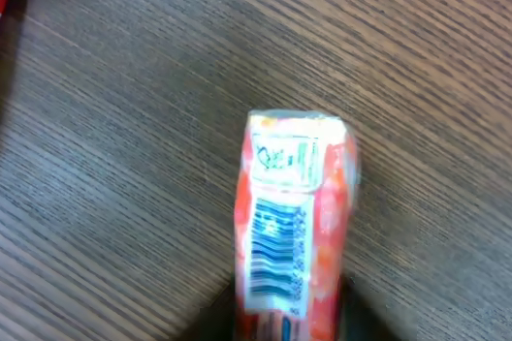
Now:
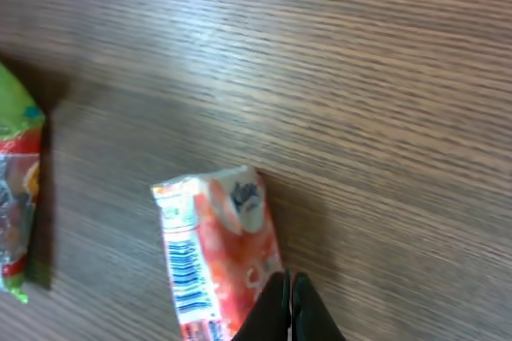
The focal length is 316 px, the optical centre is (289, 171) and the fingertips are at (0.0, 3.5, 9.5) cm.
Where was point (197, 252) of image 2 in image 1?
[305, 226]
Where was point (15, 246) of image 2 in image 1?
out of view
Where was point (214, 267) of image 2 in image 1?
[321, 253]
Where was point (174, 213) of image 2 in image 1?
[285, 162]
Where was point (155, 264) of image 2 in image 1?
[154, 213]
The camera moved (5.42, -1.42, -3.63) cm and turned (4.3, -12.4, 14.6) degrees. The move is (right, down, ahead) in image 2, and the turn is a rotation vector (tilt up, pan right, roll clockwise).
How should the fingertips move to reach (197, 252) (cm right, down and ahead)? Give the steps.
In image 1: (305, 226)
Lens distortion: small
Corrected for the turn = (305, 226) rotated by (-4.3, 12.4, -14.6) degrees = (393, 238)
Parallax in x = 393 − 197 = 196 px
Pixels from centre = 393 − 289 = 104 px
Depth = (focal length × move right − pixels from centre × move ahead) ÷ parallax = (316 × 5.42 − 104 × (-3.63)) ÷ 196 = (1712.72 − (-377.52)) ÷ 196 = 2090.24 ÷ 196 = 10.7 cm
Right of the camera = (x − centre x) × depth ÷ focal length = (197 − 289) × 10.7 ÷ 316 = -3.1 cm
Down from the camera = (y − centre y) × depth ÷ focal length = (252 − 171) × 10.7 ÷ 316 = 2.7 cm
From the fingertips = (right, down, depth) − fingertips = (-3.1, 2.7, 10.7) − (0.0, 3.5, 9.5) = (-3.1, -0.8, 1.2) cm
Would closing now pinch that exact spot? maybe
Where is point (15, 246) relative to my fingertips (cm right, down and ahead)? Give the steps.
In image 1: out of view, so can't triangulate
Estimated depth ≈ 18.5 cm
Right of the camera ≈ -16.3 cm
Down from the camera ≈ 4.5 cm
From the fingertips = (right, down, depth) − fingertips = (-16.3, 4.5, 18.5) − (0.0, 3.5, 9.5) = (-16.3, 1.0, 9.0) cm
Would closing now pinch that exact spot? no
